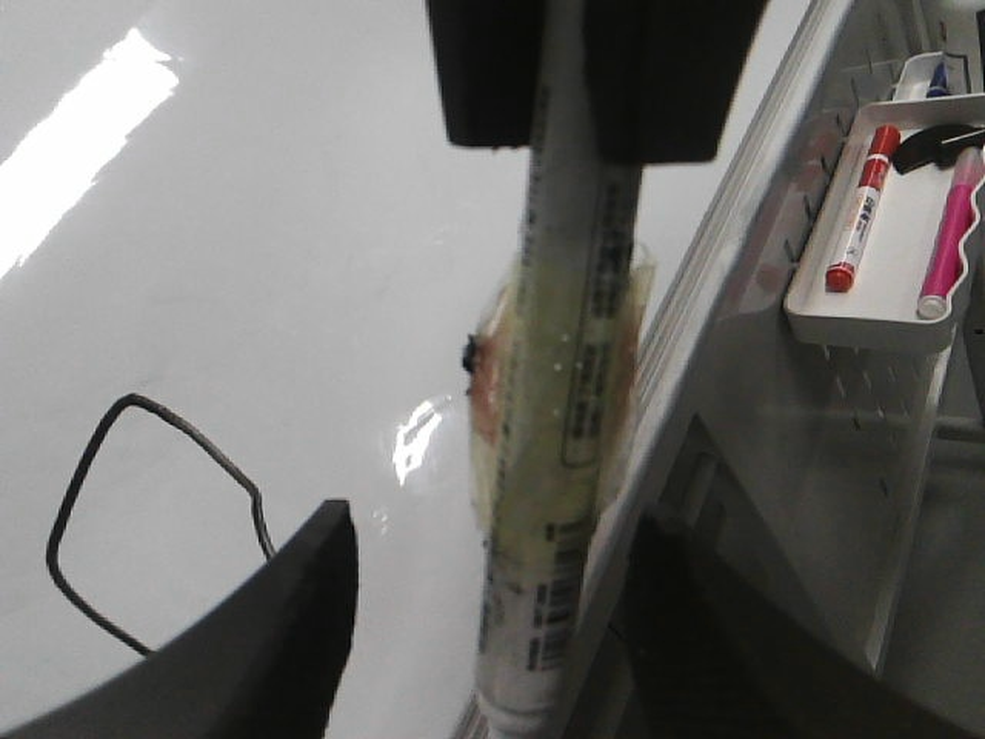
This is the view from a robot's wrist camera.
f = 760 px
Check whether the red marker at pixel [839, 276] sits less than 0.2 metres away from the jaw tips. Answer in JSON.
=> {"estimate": false}
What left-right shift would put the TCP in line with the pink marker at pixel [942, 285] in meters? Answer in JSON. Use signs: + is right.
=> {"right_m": 0.250}
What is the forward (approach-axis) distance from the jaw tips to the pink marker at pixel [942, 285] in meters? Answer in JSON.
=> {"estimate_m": 0.302}
